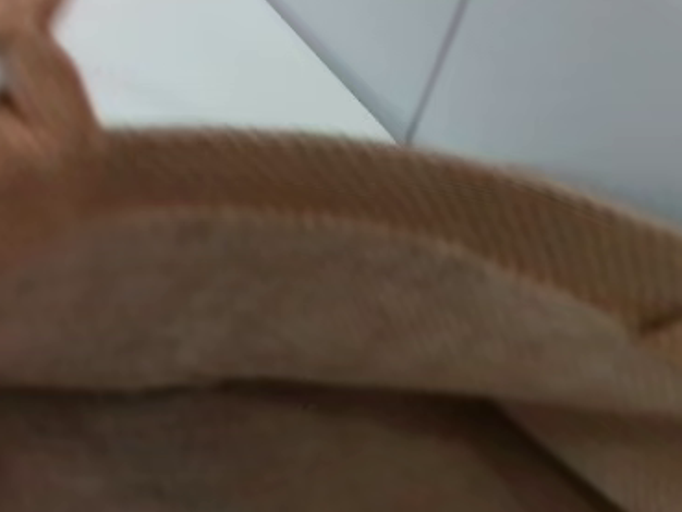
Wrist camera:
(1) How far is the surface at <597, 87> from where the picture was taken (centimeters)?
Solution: 42.9
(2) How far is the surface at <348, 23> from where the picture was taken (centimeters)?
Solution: 54.8
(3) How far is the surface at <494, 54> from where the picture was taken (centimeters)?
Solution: 47.0
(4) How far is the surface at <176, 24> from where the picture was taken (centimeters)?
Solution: 56.1
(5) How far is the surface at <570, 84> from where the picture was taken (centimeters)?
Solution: 44.0
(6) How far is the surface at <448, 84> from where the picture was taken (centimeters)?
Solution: 49.9
